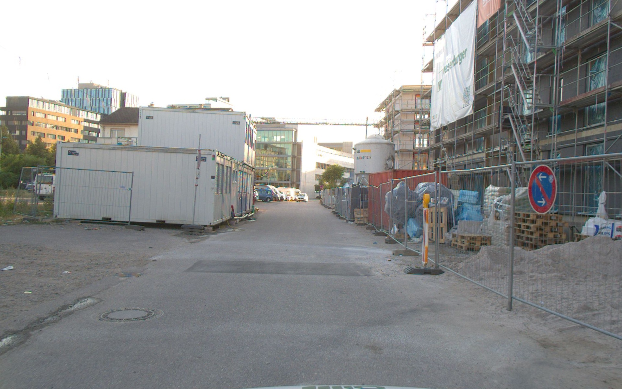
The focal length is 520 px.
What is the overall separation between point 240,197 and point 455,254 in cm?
1647

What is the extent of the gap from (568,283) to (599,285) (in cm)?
50

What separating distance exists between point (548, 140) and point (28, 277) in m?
19.6

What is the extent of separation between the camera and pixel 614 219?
56.1ft

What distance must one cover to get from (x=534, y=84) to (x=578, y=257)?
11.6 metres

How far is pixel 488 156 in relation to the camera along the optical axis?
2871 cm

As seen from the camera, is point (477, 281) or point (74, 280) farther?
point (477, 281)

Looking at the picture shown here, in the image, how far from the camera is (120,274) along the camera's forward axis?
9656 mm

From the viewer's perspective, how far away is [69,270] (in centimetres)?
959

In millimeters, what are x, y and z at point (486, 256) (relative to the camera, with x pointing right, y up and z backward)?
(3498, -1274, -10750)

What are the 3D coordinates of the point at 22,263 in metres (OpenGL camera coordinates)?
(-5.57, -1.30, -9.93)

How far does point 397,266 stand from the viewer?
11.5 m

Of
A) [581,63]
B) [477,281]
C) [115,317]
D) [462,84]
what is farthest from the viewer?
[462,84]

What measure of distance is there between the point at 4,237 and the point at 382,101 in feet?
171

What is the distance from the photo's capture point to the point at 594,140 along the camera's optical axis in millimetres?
16464

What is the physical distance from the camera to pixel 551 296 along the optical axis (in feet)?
26.1

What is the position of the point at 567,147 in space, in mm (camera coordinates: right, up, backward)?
(9613, 1622, -20042)

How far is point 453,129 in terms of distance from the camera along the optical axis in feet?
112

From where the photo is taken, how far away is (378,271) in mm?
10519

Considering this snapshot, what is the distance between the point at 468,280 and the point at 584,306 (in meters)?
2.57

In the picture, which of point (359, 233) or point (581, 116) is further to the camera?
point (359, 233)

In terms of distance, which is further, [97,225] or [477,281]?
[97,225]

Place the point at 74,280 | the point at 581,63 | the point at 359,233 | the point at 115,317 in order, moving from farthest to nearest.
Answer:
the point at 359,233, the point at 581,63, the point at 74,280, the point at 115,317
